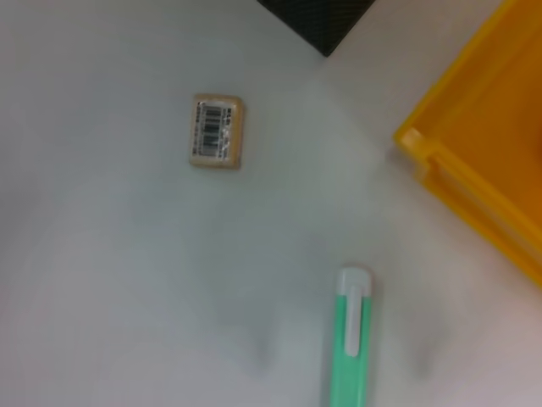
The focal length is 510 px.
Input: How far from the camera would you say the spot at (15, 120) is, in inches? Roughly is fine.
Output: 10 inches
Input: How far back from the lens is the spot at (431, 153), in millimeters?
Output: 170 millimeters
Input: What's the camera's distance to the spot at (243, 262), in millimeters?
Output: 237 millimeters
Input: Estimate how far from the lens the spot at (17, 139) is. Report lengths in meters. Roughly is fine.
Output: 0.25 meters
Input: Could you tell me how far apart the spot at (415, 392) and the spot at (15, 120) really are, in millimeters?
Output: 225 millimeters
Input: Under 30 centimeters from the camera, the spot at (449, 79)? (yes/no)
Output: yes
